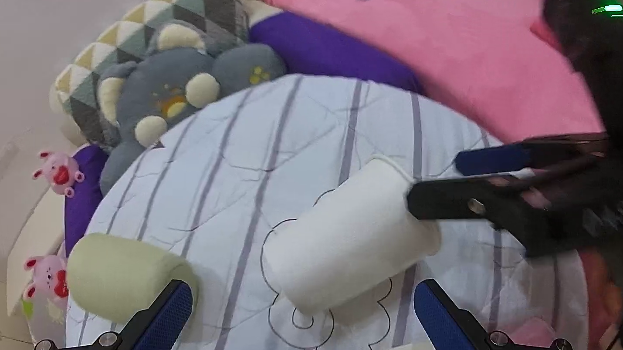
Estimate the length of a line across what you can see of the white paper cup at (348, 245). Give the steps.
Real size ≈ 5.9 cm
Edges: (321, 197), (373, 287)
Apparent size = √((373 - 321)² + (287 - 197)²) = 104 px
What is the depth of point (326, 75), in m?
0.488
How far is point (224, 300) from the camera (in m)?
0.189
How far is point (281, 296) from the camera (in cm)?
18.1
